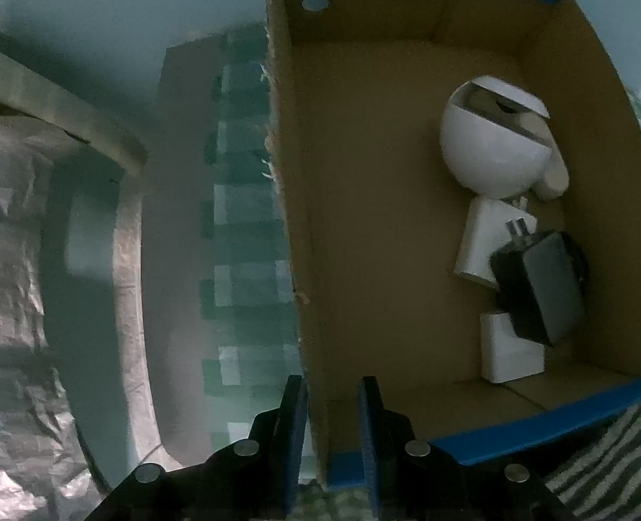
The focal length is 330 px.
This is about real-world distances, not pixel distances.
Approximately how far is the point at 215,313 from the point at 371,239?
123 millimetres

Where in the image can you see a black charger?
(540, 286)

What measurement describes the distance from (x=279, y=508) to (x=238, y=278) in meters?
0.186

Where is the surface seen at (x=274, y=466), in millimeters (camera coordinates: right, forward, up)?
(-12, 70, -51)

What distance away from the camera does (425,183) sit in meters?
0.226

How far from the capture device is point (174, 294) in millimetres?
232

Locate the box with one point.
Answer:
(310, 206)

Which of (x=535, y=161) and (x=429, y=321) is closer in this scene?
(x=535, y=161)

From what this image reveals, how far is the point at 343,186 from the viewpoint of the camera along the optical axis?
0.744 feet

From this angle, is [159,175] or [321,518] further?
[321,518]

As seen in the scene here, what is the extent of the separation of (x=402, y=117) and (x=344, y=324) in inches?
6.28

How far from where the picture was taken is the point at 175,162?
240 mm

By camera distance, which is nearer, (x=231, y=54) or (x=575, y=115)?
(x=575, y=115)

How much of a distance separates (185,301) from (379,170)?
0.170 m

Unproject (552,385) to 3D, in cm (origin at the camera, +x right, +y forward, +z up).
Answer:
(15.6, 16.9, -7.9)

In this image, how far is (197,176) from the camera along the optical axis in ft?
0.782

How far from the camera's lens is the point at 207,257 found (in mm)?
233

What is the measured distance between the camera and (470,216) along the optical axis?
0.701 feet

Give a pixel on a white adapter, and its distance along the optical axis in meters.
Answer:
(480,244), 0.199 meters

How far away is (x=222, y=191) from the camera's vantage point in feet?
0.775

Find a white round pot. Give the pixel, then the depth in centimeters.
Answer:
(492, 153), 16.9 centimeters
